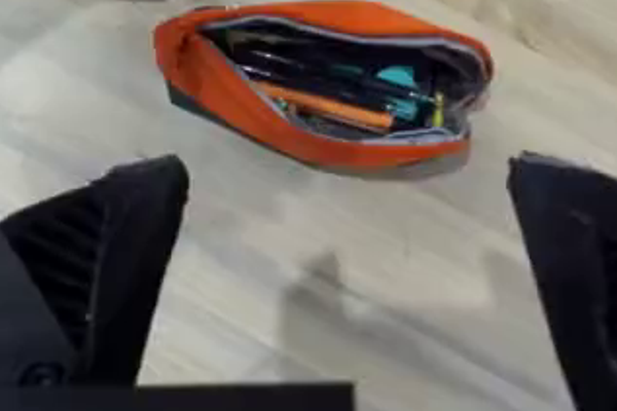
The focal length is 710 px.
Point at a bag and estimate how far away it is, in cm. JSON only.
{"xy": [349, 84], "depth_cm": 50.0}
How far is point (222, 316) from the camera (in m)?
0.50
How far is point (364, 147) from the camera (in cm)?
45.8
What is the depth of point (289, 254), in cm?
50.6
